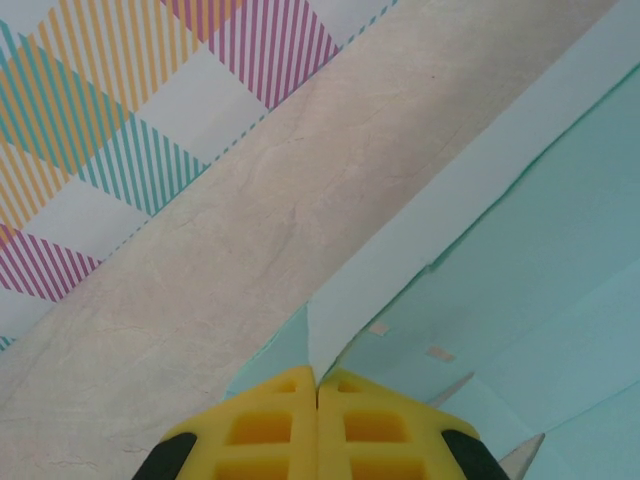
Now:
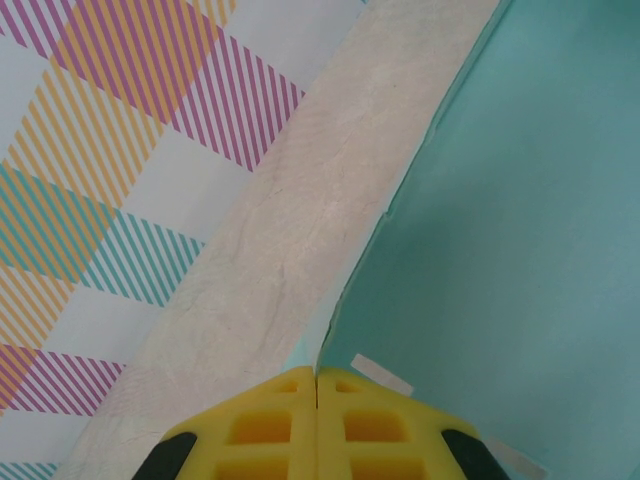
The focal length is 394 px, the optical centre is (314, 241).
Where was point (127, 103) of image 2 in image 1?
[171, 11]
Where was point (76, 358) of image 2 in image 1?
[54, 245]
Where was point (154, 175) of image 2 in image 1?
[177, 89]
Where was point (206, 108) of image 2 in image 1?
[244, 37]
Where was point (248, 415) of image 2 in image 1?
on the gripper
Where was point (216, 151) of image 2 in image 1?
[241, 81]
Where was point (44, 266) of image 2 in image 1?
[45, 151]
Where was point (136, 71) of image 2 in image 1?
out of view
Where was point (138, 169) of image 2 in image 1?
[163, 79]
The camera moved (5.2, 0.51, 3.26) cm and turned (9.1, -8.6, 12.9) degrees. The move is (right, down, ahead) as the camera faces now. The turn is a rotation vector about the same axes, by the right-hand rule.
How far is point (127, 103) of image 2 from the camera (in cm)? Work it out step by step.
Match in image 1: (171, 11)
Lens distortion: small
Corrected for the turn = (171, 11) rotated by (-9.1, 8.6, -12.9) degrees = (207, 123)
Shift in x = 207 - 127 = 80 px
Pixels from centre = 207 - 314 = -107 px
Depth = (focal length × move right - pixels from centre × move ahead) / shift = (394 × 5.2 - (-107) × 3.26) / 80 = (2048.8 - (-348.82)) / 80 = 2397.62 / 80 = 30.0 cm
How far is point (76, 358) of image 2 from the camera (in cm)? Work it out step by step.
Match in image 1: (54, 245)
Lens distortion: small
Corrected for the turn = (54, 245) rotated by (-9.1, 8.6, -12.9) degrees = (140, 354)
Shift in x = 140 - 76 = 64 px
Pixels from centre = 140 - 314 = -174 px
Depth = (focal length × move right - pixels from centre × move ahead) / shift = (394 × 5.2 - (-174) × 3.26) / 64 = (2048.8 - (-567.24)) / 64 = 2616.04 / 64 = 40.9 cm
